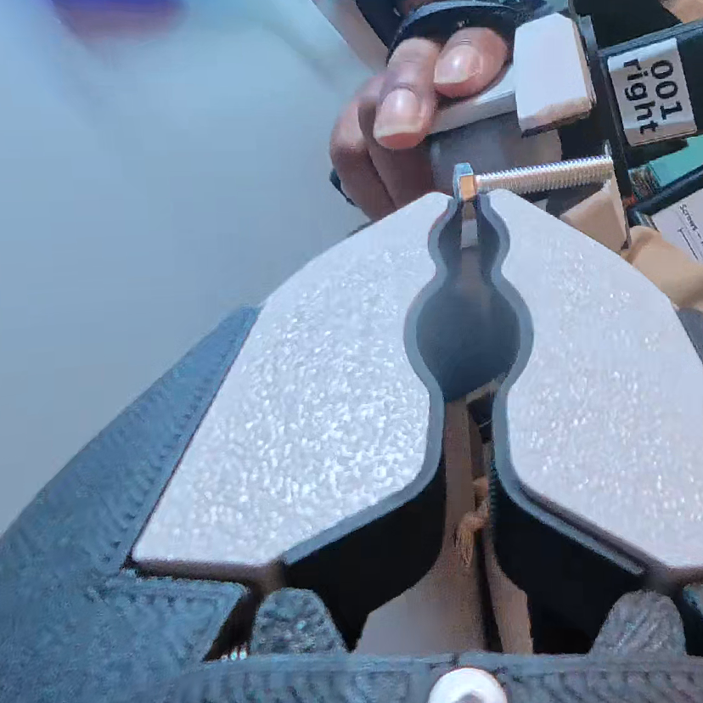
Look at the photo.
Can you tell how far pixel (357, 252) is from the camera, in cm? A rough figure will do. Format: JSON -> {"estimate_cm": 11}
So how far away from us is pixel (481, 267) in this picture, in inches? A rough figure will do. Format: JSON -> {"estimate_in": 5}
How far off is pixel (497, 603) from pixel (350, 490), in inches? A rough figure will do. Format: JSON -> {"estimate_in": 11}
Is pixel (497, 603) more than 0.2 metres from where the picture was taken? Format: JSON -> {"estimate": true}
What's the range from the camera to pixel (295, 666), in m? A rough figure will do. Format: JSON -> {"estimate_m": 0.06}
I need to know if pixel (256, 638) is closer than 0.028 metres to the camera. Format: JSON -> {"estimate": false}
